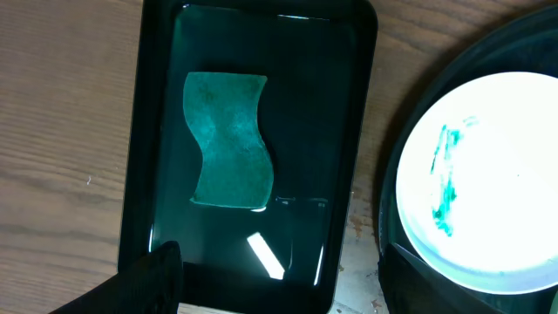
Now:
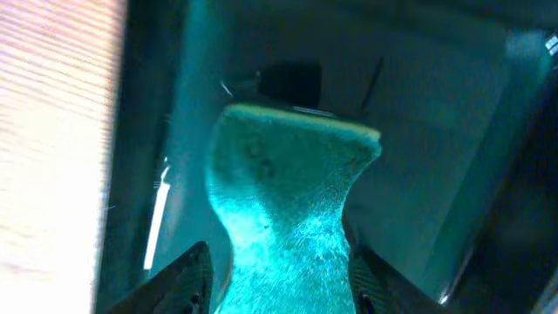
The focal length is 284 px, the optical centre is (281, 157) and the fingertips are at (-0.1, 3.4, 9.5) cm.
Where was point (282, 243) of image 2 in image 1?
[223, 138]
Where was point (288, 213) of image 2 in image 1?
[222, 118]
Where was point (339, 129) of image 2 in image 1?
[241, 74]
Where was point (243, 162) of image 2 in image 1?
[198, 95]
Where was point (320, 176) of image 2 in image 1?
[236, 98]
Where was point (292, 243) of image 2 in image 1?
[229, 137]
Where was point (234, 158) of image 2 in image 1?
[193, 94]
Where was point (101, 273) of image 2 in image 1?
[128, 173]
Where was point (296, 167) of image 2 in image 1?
[223, 95]
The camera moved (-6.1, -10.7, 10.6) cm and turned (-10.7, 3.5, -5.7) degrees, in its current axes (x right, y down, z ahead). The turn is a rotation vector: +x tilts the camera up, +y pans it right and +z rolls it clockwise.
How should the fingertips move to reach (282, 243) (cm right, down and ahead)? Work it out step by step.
Same point in image 1: (223, 138)
Lens distortion: small
Corrected for the turn = (223, 138) rotated by (10.7, -3.5, 5.7) degrees = (207, 76)
Shift in y = 76 - 243 = -167 px
Pixels from centre = 76 - 157 = -81 px
Depth = (focal length × move down - pixels from centre × move ahead) / shift = (284 × (-10.7) - (-81) × 10.6) / (-167) = (-3038.8 - (-858.6)) / (-167) = -2180.2 / (-167) = 13.1 cm
Right of the camera = (x - centre x) × depth / focal length = (282 - 281) × 13.1 / 284 = 0.0 cm
Down from the camera = (y - centre y) × depth / focal length = (243 - 157) × 13.1 / 284 = 4.0 cm
Offset = (right, down, depth) - fingertips = (0.0, 4.0, 13.1) - (-0.1, 3.4, 9.5) = (0.1, 0.6, 3.6) cm
Between the fingers? no
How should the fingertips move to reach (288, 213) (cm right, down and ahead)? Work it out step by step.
Same point in image 1: (222, 118)
Lens distortion: small
Corrected for the turn = (222, 118) rotated by (10.7, -3.5, 5.7) degrees = (208, 54)
Shift in y = 54 - 213 = -159 px
Pixels from centre = 54 - 157 = -103 px
Depth = (focal length × move down - pixels from centre × move ahead) / shift = (284 × (-10.7) - (-103) × 10.6) / (-159) = (-3038.8 - (-1091.8)) / (-159) = -1947 / (-159) = 12.2 cm
Right of the camera = (x - centre x) × depth / focal length = (288 - 281) × 12.2 / 284 = 0.3 cm
Down from the camera = (y - centre y) × depth / focal length = (213 - 157) × 12.2 / 284 = 2.4 cm
Offset = (right, down, depth) - fingertips = (0.3, 2.4, 12.2) - (-0.1, 3.4, 9.5) = (0.4, -1.0, 2.7) cm
Between the fingers? no
